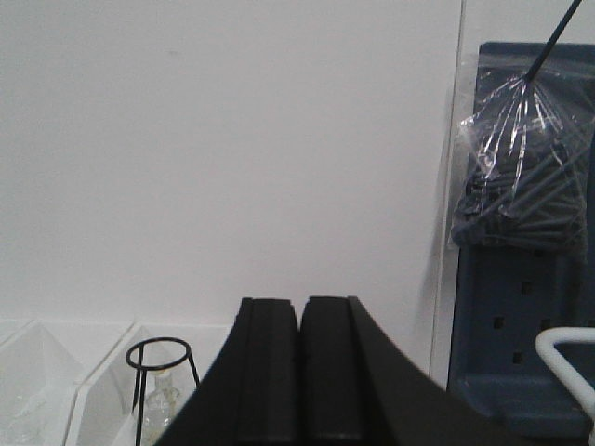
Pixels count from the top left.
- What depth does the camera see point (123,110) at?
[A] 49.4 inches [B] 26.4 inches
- B
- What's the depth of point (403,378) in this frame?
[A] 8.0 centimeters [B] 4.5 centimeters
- A
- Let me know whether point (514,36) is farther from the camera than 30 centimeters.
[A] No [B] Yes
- B
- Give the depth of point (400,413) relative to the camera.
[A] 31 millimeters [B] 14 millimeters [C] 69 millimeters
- C
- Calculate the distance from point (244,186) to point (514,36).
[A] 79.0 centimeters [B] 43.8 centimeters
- B
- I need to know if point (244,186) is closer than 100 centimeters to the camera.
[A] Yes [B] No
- A
